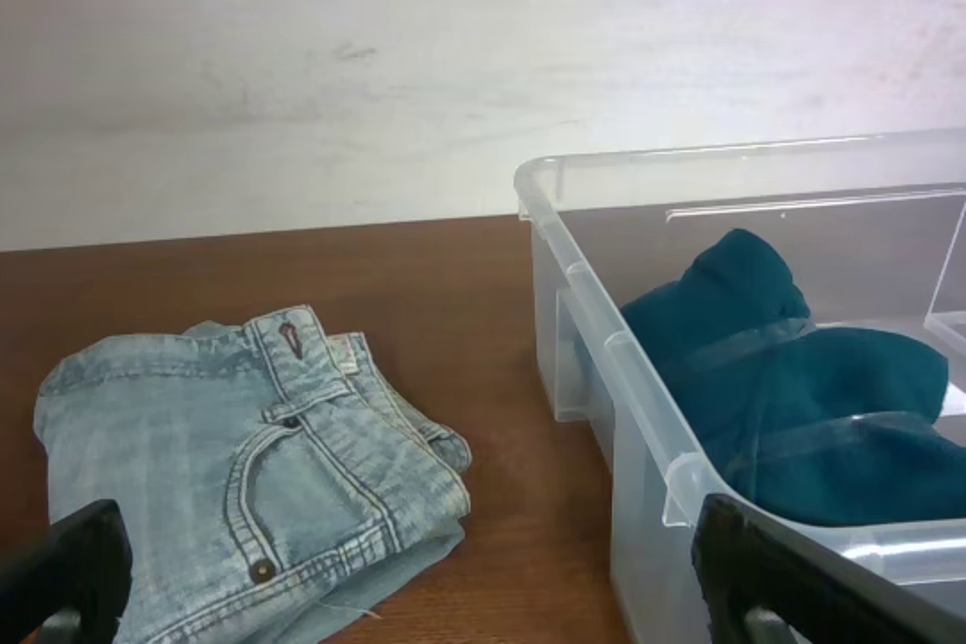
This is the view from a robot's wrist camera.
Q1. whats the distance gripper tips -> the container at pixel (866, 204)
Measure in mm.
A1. Around 398 millimeters to the container.

